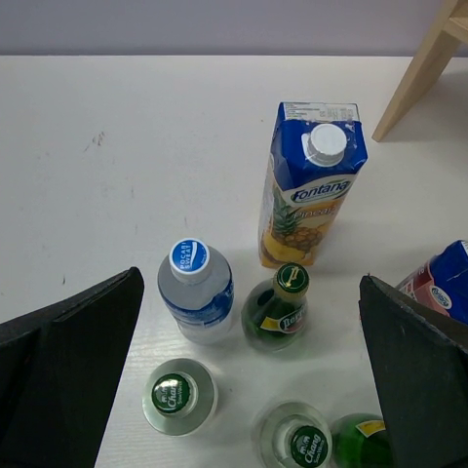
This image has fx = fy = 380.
How far is the green cap at (x=308, y=443) from my fingertips? Measure in inches. Digits only. -> 7
how far left or right do the fingers have to go to be in line with the juice carton at (x=319, y=155)
Measure in inches. -> right 2
Tell me the sideways distance I'd have to cover to line up with the green bottle at (x=360, y=436). Measure in inches. -> right 4
Still short of the green-capped bottle at (x=276, y=306) after the jaws advance 6 in straight ahead? -> No
Left or right: which way must the jaws travel to line up with the green-capped bottle at (x=276, y=306)? -> right
Compute the depth of the green bottle at (x=360, y=436) in camera coordinates. Measure in inches. Digits only. -> 13
